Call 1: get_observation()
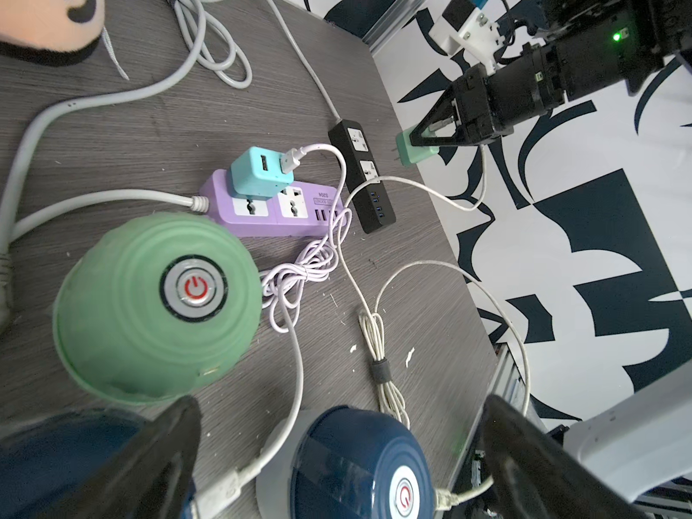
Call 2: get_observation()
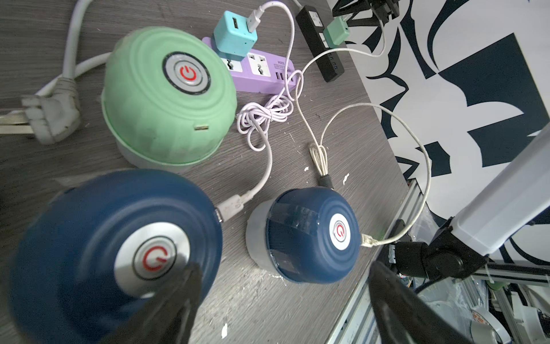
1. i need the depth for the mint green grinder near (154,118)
11.3 cm.
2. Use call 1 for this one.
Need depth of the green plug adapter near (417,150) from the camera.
37.2 cm.
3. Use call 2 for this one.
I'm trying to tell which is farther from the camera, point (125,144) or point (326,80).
Point (326,80).
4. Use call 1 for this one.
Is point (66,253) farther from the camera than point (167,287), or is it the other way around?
Point (66,253).
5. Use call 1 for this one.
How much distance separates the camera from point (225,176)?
25.0 cm.
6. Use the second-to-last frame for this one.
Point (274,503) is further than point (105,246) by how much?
9.0 cm.
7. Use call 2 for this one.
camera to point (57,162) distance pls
15.7 cm.
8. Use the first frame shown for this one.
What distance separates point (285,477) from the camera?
19.8 cm.
